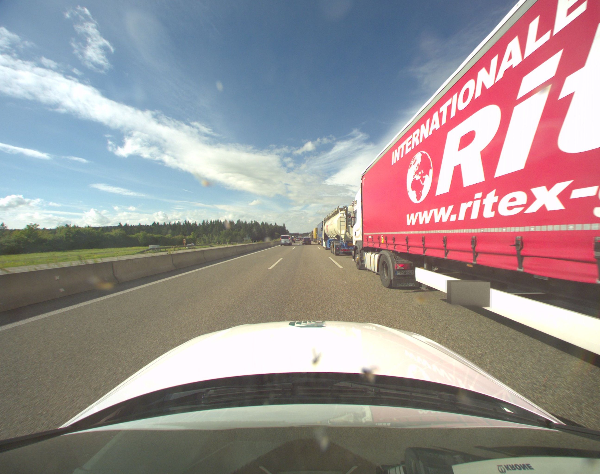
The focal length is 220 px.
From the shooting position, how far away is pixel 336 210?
708 inches

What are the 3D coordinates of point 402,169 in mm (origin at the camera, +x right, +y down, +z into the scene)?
(2322, -1535, 5324)

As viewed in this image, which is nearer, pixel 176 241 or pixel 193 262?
pixel 193 262

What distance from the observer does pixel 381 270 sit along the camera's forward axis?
697 centimetres

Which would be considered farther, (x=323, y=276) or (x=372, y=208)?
(x=323, y=276)

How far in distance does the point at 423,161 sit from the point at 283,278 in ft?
19.2

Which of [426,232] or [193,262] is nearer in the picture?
[426,232]

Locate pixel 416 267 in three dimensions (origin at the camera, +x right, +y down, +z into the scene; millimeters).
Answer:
(2496, 691, 4982)

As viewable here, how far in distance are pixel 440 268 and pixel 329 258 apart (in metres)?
11.0

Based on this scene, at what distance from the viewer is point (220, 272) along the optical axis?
33.3 ft

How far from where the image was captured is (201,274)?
958 centimetres

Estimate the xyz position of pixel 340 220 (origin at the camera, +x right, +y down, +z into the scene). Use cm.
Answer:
(265, -110, 1626)

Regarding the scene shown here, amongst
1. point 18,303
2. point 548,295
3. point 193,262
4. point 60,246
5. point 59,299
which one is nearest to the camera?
point 548,295

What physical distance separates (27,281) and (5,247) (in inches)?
2502

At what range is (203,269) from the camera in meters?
11.3

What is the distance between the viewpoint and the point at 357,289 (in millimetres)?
6369

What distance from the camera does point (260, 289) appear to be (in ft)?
21.8

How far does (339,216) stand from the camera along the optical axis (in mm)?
16388

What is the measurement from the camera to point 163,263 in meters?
10.8

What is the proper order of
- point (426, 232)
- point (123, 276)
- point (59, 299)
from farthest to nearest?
point (123, 276) → point (59, 299) → point (426, 232)

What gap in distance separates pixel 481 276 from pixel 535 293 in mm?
1046

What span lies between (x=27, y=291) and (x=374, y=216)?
9.55m

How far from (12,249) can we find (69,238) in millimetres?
8879
